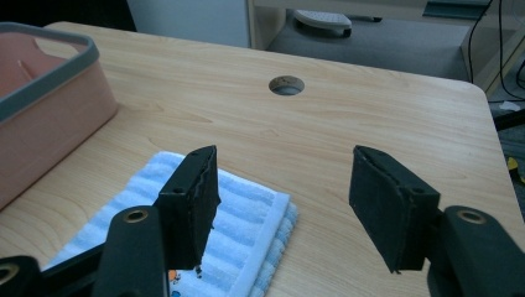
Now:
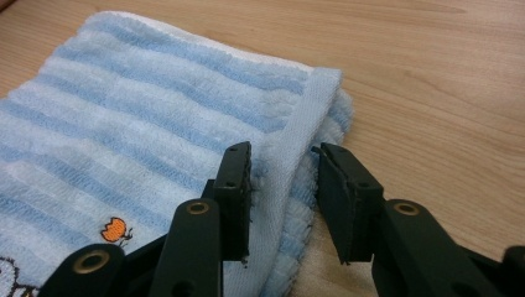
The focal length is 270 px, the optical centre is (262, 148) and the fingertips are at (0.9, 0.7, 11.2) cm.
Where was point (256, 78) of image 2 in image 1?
[246, 192]
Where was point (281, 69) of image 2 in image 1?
[261, 191]
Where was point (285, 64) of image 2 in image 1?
[263, 189]
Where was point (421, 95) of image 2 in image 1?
[333, 204]
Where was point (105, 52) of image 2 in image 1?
[166, 175]
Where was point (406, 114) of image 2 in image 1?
[324, 214]
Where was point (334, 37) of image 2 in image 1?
[290, 167]
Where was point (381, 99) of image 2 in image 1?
[312, 205]
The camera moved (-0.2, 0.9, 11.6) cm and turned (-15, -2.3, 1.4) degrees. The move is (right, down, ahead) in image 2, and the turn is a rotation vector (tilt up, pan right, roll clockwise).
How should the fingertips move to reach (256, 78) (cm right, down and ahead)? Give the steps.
In image 1: (246, 192)
Lens distortion: small
Corrected for the turn = (246, 192) rotated by (15, 2.3, -1.4) degrees = (257, 121)
Parallax in y = 121 - 78 = 43 px
Pixels from centre = 121 - 148 = -27 px
Depth = (focal length * move down - pixels from centre * move ahead) / parallax = (270 * 0.9 - (-27) * 11.6) / 43 = (243 - (-313.2)) / 43 = 556.2 / 43 = 12.9 cm
Right of the camera = (x - centre x) * depth / focal length = (256 - 262) * 12.9 / 270 = -0.3 cm
Down from the camera = (y - centre y) * depth / focal length = (78 - 148) * 12.9 / 270 = -3.3 cm
From the fingertips = (right, down, depth) - fingertips = (-0.3, -3.3, 12.9) - (0.9, 0.7, 11.2) = (-1.2, -4.0, 1.7) cm
Would the fingertips close on that exact spot? no
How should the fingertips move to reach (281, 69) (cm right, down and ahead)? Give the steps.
In image 1: (261, 191)
Lens distortion: small
Corrected for the turn = (261, 191) rotated by (15, 2.3, -1.4) degrees = (272, 120)
Parallax in y = 120 - 69 = 51 px
Pixels from centre = 120 - 148 = -28 px
Depth = (focal length * move down - pixels from centre * move ahead) / parallax = (270 * 0.9 - (-28) * 11.6) / 51 = (243 - (-324.8)) / 51 = 567.8 / 51 = 11.1 cm
Right of the camera = (x - centre x) * depth / focal length = (281 - 262) * 11.1 / 270 = 0.8 cm
Down from the camera = (y - centre y) * depth / focal length = (69 - 148) * 11.1 / 270 = -3.2 cm
From the fingertips = (right, down, depth) - fingertips = (0.8, -3.2, 11.1) - (0.9, 0.7, 11.2) = (-0.1, -3.9, -0.1) cm
Would the fingertips close on that exact spot? no
